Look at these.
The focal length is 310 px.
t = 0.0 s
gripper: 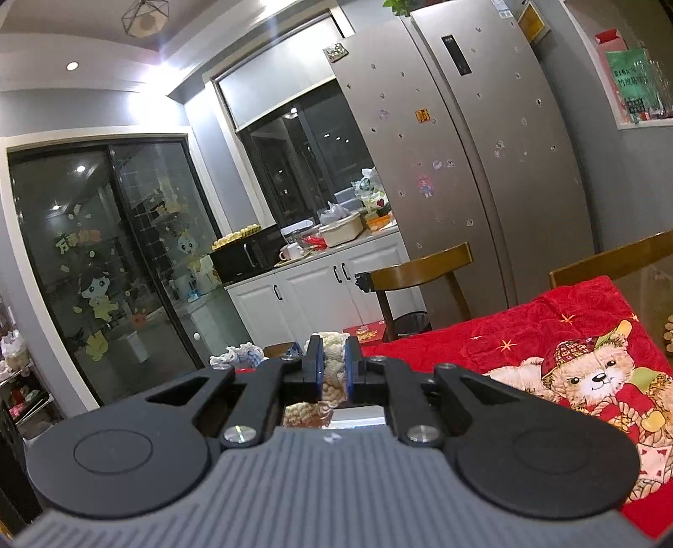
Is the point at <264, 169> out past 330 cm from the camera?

no

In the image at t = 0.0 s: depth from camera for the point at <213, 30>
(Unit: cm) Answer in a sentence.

From where the picture was taken, the point at <213, 30> is about 163 cm away.

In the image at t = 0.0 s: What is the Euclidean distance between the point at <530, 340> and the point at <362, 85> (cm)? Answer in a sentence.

The point at <530, 340> and the point at <362, 85> sit about 124 cm from each other.

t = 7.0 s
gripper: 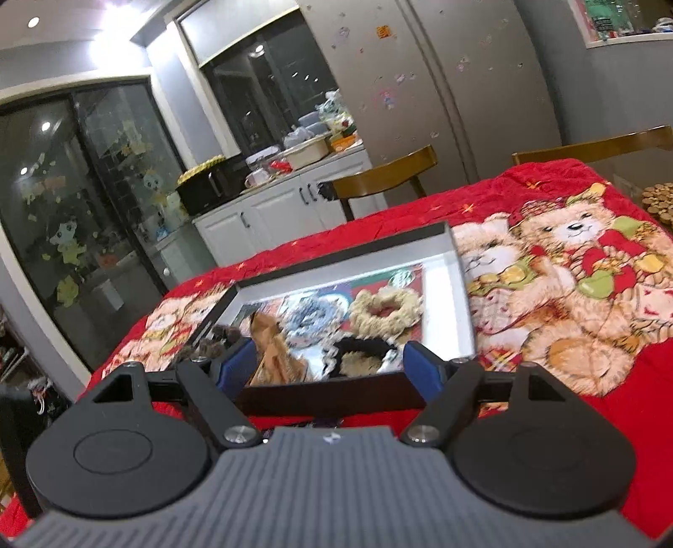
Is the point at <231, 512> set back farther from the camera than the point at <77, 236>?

no

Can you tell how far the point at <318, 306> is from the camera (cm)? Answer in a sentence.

The distance from the camera to the point at <318, 306> is 34 cm.

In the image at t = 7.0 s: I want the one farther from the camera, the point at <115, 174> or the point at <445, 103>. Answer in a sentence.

Of the point at <115, 174> and the point at <445, 103>, the one farther from the camera is the point at <115, 174>.

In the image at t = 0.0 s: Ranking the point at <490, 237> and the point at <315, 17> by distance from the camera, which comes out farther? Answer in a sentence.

Of the point at <490, 237> and the point at <315, 17>, the one sitting further away is the point at <315, 17>.

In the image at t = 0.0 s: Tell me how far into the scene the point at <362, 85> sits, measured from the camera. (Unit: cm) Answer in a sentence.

Relative to the camera, the point at <362, 85> sits at a depth of 123 cm.

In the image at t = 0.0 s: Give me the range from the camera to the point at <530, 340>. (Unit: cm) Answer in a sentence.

The camera sees the point at <530, 340> at a depth of 42 cm.

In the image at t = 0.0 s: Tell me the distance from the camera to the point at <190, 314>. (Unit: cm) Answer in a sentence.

Seen from the camera, the point at <190, 314> lies at a depth of 208 cm.

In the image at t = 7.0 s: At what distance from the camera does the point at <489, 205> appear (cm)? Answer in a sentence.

Seen from the camera, the point at <489, 205> lies at a depth of 41 cm.

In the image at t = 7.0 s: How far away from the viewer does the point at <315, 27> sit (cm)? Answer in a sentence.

From where the picture was taken, the point at <315, 27> is about 108 cm away.

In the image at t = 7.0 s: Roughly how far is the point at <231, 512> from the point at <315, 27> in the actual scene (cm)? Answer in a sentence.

The real-world distance between the point at <231, 512> and the point at <315, 27> is approximately 151 cm.

